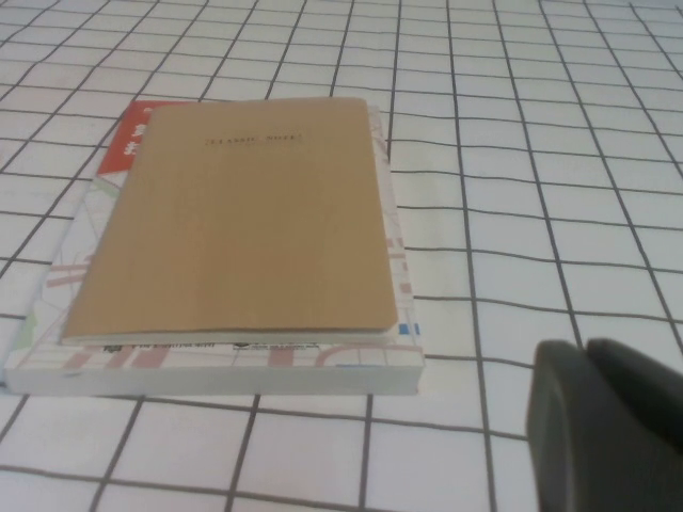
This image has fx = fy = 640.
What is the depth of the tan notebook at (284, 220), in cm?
32.6
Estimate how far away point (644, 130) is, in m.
0.461
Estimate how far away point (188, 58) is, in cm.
54.3
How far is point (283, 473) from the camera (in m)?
0.248
